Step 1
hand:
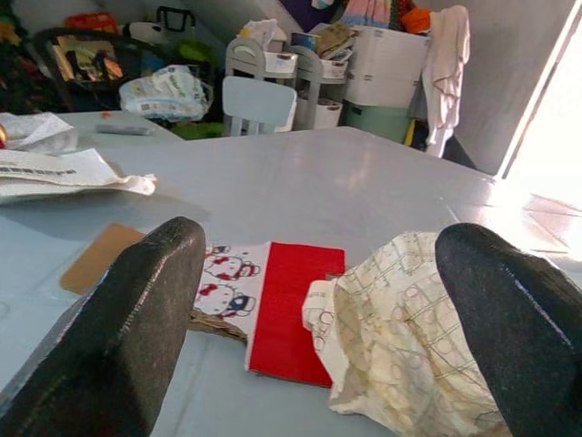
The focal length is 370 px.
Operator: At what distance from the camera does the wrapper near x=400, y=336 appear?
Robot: 17.8 centimeters
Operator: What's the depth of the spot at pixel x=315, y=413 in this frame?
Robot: 16.9 centimeters
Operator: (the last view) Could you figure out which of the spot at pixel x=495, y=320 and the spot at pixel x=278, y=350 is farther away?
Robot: the spot at pixel x=278, y=350
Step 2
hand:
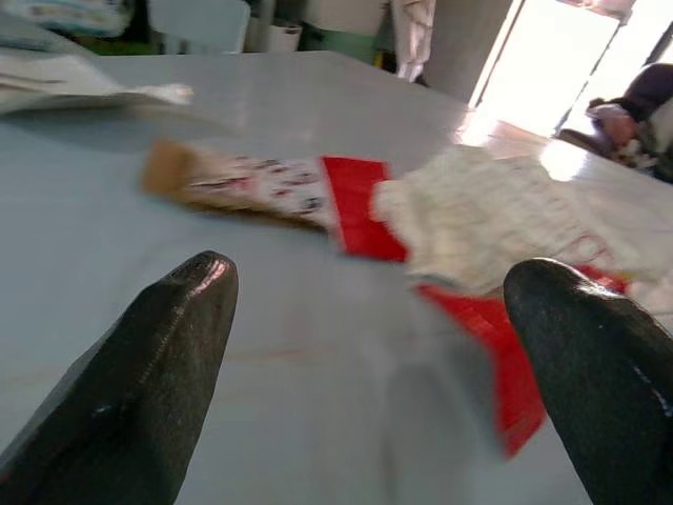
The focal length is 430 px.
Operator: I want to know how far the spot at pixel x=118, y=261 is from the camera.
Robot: 19.4 centimeters
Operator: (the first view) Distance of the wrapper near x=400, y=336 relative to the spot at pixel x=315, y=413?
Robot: 5.4 centimeters
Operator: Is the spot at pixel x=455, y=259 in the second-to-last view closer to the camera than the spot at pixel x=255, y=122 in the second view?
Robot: yes
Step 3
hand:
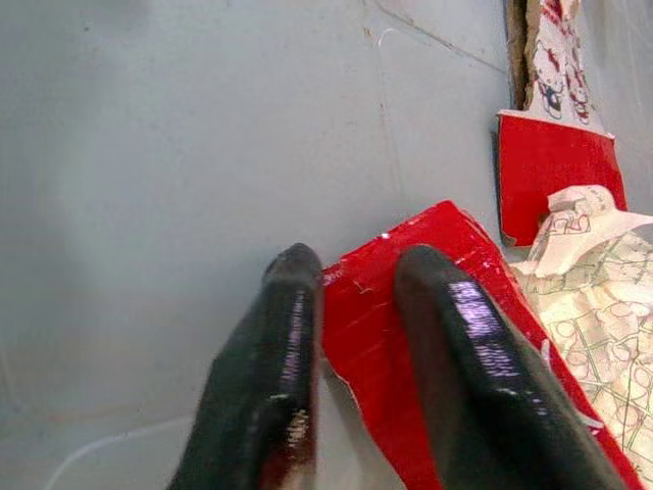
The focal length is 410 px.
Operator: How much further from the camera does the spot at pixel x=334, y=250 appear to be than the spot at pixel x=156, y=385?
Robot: 2.9 centimeters
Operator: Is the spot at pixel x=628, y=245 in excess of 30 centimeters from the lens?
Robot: no
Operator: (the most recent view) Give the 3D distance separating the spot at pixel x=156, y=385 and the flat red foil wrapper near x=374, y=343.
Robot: 5.1 centimeters
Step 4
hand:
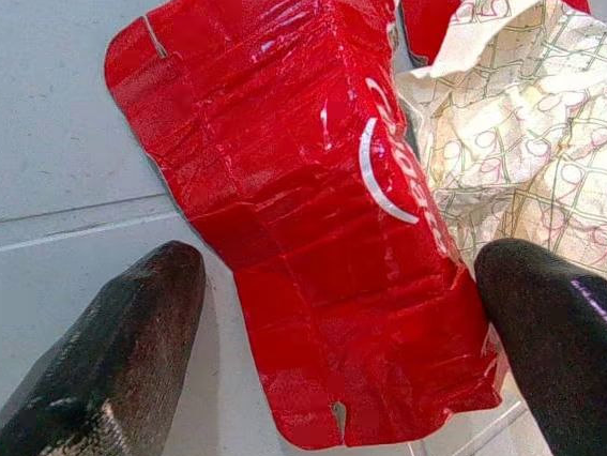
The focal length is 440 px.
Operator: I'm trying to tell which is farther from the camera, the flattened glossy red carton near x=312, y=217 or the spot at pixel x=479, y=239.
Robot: the spot at pixel x=479, y=239
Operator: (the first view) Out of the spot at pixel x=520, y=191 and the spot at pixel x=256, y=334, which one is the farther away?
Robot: the spot at pixel x=520, y=191
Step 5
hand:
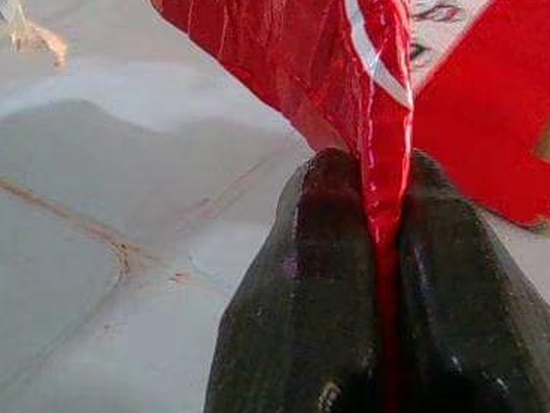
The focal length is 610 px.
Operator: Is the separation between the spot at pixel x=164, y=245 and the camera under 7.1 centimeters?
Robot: no
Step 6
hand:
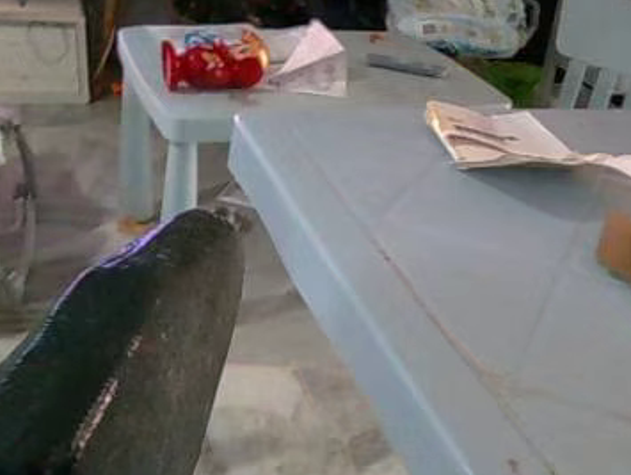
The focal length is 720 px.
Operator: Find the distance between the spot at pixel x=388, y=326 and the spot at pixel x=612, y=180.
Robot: 26.0 centimeters
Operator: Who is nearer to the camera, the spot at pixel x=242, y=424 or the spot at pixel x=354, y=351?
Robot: the spot at pixel x=354, y=351
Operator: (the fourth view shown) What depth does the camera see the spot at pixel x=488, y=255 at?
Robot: 10.1 centimeters
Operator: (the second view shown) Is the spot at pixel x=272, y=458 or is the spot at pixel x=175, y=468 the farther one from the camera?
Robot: the spot at pixel x=272, y=458
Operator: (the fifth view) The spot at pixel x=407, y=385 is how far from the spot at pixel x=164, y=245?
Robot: 9.5 centimeters
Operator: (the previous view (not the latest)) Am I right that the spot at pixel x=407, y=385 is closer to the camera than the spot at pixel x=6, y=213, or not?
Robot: yes
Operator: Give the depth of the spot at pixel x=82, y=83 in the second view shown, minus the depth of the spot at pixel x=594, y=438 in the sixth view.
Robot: 4.8 centimeters
